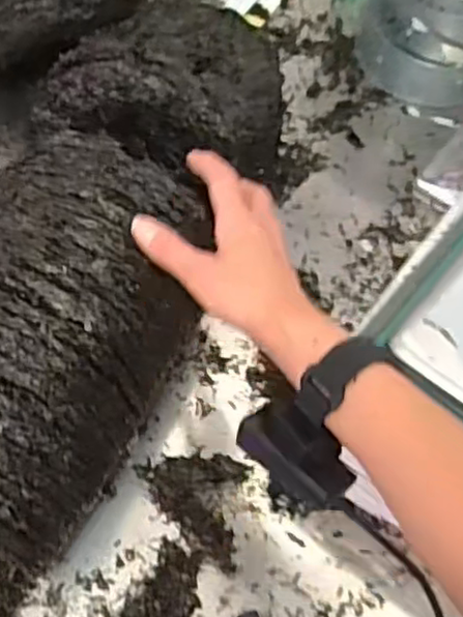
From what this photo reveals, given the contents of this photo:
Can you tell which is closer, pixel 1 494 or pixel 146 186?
pixel 1 494

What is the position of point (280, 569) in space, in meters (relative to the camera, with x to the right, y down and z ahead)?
(0.044, 0.237, 0.602)

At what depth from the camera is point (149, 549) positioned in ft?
1.98

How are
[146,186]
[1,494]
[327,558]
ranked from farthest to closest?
[327,558] > [146,186] > [1,494]

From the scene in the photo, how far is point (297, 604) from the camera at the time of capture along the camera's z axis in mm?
590

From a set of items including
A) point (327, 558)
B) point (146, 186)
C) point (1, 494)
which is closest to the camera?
point (1, 494)

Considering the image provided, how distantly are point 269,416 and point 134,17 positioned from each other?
0.55 metres

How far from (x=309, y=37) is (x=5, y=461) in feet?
2.21

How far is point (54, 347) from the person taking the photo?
0.47m

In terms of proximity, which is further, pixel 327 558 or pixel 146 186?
pixel 327 558

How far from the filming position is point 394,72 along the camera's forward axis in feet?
2.83

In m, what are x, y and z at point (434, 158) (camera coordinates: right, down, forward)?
(0.220, -0.157, 0.835)

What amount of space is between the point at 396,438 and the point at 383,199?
506 mm

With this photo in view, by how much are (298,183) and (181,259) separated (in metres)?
0.40

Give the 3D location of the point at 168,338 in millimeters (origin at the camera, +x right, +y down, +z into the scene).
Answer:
(-52, 26, 557)

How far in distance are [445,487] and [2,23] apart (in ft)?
2.10

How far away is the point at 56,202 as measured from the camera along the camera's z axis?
522 millimetres

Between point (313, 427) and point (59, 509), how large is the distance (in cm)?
21.0

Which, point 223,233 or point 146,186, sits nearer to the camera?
point 223,233

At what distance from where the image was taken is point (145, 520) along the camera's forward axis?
0.61 m

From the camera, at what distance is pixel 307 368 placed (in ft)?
1.27

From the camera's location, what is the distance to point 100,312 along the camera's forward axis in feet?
1.63

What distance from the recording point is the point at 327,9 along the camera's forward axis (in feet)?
3.07
